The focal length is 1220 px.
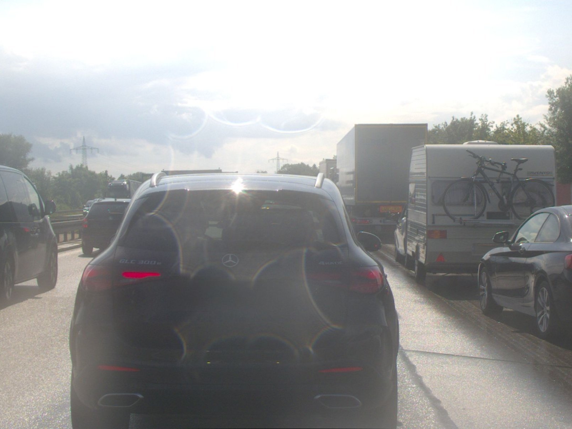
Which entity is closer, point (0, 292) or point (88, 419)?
point (88, 419)

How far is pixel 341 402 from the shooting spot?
20.5 feet

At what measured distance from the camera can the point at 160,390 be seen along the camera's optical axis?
20.7ft

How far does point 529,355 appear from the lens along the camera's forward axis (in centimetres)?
1204

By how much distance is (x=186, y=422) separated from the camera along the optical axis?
627 cm

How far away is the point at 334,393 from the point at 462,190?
13.6 metres

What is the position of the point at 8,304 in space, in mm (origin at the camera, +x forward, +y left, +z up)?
(16091, 3648, -1179)

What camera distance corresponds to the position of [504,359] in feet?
38.7

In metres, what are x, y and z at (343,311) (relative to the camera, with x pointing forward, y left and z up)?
(6.34, -0.30, -0.50)

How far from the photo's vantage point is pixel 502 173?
65.3 ft

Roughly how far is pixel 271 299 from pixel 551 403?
3.75m

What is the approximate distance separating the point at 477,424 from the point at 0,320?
26.3 ft

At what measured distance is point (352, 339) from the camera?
6.27m

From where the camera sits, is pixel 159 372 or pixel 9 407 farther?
pixel 9 407

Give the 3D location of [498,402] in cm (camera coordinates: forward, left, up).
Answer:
(936, -162, -142)

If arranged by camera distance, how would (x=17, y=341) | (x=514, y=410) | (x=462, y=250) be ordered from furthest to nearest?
(x=462, y=250) → (x=17, y=341) → (x=514, y=410)

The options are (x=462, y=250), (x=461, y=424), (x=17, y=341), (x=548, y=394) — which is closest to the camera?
(x=461, y=424)

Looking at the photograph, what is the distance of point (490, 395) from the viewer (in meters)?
9.49

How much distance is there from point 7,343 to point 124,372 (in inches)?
261

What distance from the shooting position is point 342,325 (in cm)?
633

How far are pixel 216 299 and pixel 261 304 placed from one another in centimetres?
23

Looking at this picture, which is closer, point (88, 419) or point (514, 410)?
point (88, 419)

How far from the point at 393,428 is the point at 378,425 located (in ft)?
1.51
